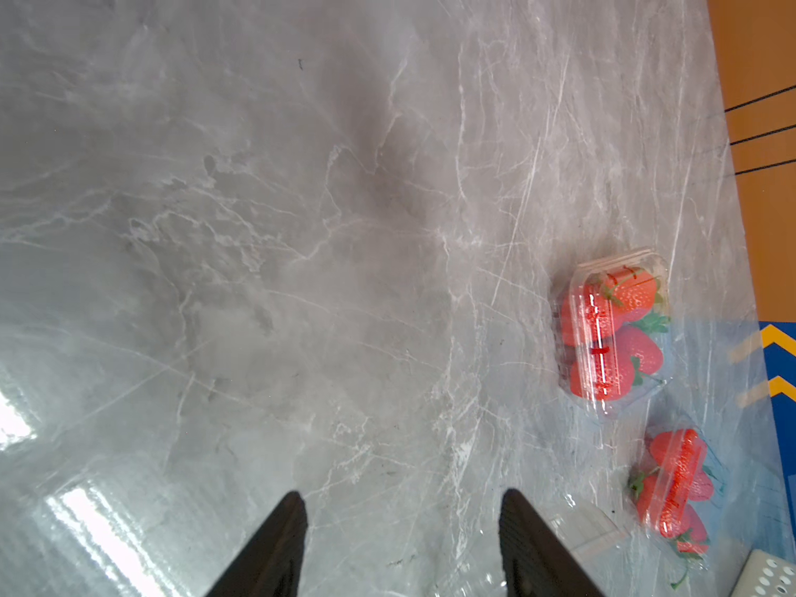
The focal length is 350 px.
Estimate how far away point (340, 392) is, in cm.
17.9
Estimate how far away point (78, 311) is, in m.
0.128
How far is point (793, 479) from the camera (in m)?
0.559
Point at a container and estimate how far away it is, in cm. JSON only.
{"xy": [610, 307], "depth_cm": 23.3}
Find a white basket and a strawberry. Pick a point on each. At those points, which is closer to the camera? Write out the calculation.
White basket: pixel (785, 596), depth ≈ 43.0 cm
Strawberry: pixel (607, 382), depth ≈ 23.5 cm
Comparison: 23.5 < 43.0
Answer: strawberry
